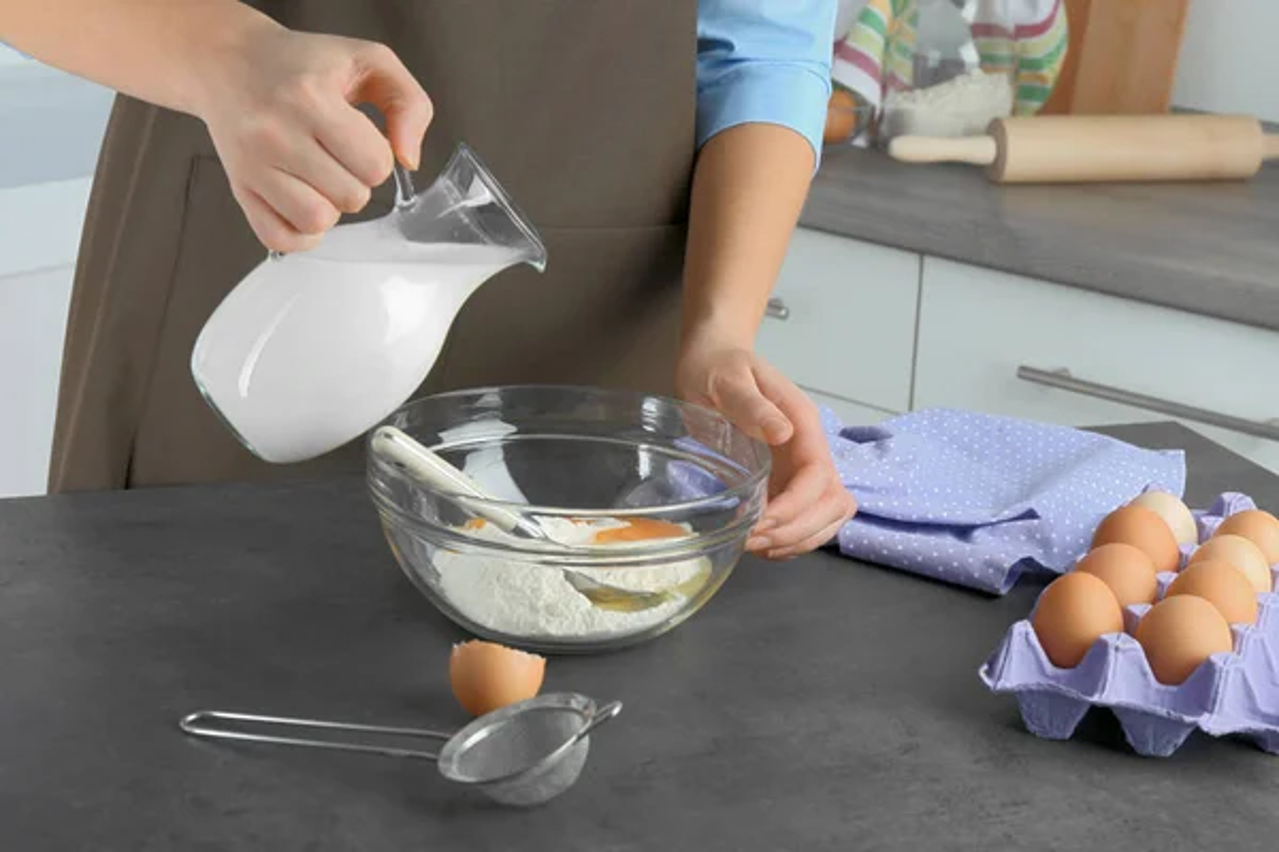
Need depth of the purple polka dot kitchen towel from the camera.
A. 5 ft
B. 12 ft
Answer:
A
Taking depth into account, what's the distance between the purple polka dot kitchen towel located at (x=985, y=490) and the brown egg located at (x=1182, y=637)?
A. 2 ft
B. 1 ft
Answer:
B
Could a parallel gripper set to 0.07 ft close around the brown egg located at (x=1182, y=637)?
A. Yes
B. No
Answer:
B
